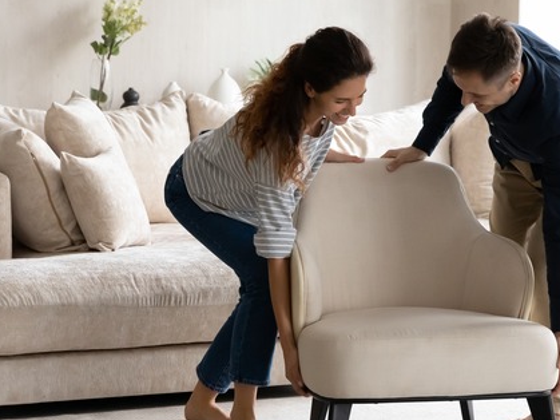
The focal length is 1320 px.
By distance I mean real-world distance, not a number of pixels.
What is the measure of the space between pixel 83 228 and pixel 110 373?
26.4 inches

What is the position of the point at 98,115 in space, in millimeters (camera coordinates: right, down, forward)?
(-617, -320, 4526)

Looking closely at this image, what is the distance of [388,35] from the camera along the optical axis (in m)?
6.97

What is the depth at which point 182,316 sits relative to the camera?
372 centimetres

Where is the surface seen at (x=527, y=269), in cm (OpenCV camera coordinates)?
(59, 14, 310)

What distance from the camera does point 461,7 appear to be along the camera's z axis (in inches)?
275

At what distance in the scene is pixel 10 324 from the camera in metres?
3.54

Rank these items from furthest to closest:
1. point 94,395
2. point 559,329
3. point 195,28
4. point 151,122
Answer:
point 195,28 → point 151,122 → point 94,395 → point 559,329

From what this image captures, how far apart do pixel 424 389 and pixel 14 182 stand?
174cm

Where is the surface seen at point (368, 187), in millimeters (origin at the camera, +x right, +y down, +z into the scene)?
(220, -55, 3283)

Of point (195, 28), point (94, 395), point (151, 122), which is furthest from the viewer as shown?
point (195, 28)

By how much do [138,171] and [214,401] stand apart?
1386 mm

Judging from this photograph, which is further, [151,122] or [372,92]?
[372,92]

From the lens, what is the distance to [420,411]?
3.67 meters

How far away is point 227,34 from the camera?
6586 mm

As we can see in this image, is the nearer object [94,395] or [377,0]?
[94,395]

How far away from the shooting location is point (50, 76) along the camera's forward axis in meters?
6.24

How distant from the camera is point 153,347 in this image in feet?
12.3

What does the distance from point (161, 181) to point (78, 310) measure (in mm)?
1215

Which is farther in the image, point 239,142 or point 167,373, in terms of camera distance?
point 167,373

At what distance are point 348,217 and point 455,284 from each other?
0.32 m

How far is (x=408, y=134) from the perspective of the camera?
4959 mm

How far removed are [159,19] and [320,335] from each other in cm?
377
